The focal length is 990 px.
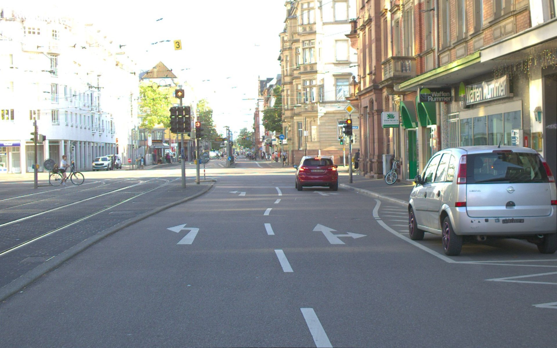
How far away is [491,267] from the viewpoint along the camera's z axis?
13.4 m

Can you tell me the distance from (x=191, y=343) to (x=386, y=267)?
5.70 metres

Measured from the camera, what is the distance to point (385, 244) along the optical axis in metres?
16.5

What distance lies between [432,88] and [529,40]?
12013 millimetres

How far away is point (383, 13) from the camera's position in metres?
51.1

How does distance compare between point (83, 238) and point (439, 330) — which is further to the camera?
point (83, 238)

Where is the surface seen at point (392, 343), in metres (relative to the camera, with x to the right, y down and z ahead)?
(0.93, 1.38, 7.98)

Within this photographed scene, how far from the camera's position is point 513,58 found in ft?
79.8

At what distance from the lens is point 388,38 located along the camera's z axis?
5104cm

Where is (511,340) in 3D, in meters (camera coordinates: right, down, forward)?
(1.93, 1.39, 8.19)

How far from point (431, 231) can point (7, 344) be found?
1051 centimetres

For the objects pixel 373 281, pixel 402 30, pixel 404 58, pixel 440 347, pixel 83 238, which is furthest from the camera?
pixel 402 30

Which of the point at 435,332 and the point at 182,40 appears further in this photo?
the point at 182,40

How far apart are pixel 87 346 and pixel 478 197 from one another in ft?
26.1

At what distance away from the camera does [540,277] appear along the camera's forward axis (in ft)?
40.3

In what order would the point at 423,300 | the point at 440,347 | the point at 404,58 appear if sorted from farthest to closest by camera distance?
the point at 404,58 > the point at 423,300 > the point at 440,347

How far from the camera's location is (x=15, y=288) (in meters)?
10.5

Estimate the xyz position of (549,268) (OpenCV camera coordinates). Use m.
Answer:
(3.62, 1.30, 13.20)

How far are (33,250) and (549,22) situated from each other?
1196 cm

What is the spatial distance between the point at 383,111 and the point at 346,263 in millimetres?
38674

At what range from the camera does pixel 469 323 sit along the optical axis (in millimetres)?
9085

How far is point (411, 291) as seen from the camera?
1104 centimetres

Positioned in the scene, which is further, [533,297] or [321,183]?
[321,183]
